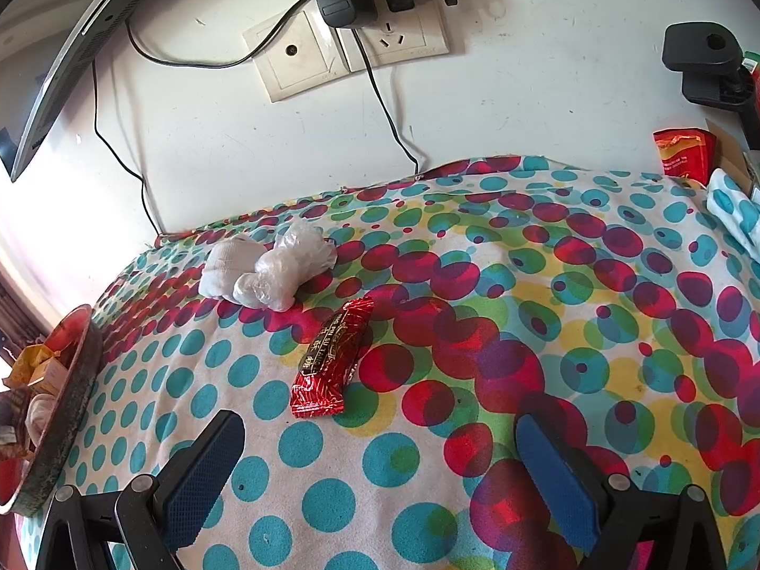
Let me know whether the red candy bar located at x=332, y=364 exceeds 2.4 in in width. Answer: No.
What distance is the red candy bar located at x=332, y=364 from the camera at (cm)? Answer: 15.1
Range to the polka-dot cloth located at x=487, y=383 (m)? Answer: 0.132
